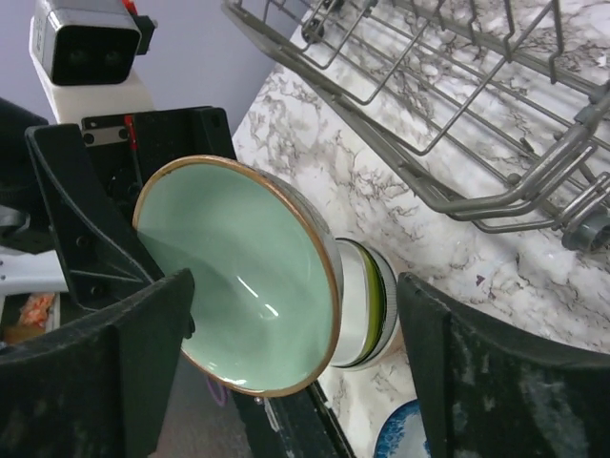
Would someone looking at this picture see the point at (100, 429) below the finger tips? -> Yes.
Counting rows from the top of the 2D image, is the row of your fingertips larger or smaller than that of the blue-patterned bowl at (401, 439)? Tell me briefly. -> The row number is smaller for the fingertips.
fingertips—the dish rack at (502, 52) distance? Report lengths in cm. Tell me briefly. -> I'd put it at 33.6 cm.
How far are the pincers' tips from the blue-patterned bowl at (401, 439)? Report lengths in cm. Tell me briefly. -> Something like 20.2 cm.
